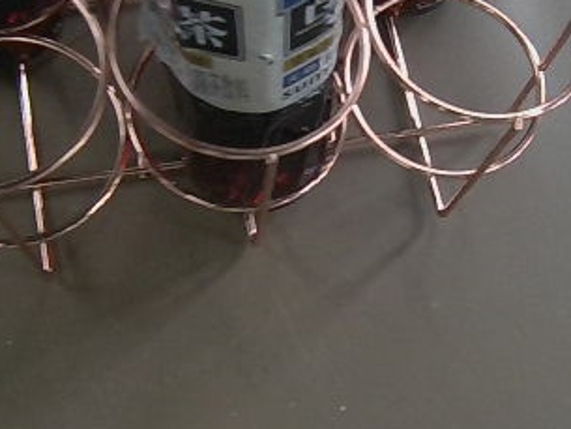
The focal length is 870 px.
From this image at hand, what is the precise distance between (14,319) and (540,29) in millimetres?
299

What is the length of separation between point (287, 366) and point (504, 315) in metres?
0.107

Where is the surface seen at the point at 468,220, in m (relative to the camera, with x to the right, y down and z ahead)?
(0.091, 0.003, 0.424)

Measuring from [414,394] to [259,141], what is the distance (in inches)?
5.73

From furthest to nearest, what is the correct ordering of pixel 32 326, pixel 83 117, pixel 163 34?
pixel 83 117 → pixel 32 326 → pixel 163 34

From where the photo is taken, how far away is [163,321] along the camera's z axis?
1.333ft

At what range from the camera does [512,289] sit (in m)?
0.415

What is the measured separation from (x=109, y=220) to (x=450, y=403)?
7.14 inches

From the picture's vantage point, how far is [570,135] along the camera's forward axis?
1.438 feet

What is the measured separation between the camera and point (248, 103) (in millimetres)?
308

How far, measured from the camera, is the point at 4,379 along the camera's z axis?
0.398 m

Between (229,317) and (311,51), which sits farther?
(229,317)

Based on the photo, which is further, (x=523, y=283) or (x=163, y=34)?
(x=523, y=283)

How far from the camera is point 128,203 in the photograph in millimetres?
421

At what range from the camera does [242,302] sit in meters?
0.410

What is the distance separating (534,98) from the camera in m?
0.441

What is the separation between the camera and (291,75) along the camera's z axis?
0.971ft

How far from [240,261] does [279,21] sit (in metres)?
0.170

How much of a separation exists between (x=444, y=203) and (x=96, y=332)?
0.176 m

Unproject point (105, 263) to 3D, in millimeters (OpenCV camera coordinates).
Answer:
(-83, 23, 413)

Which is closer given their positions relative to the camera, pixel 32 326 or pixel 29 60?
pixel 32 326

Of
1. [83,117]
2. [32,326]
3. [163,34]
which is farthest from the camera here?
[83,117]

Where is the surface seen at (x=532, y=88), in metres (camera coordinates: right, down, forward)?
(0.127, -0.065, 0.442)
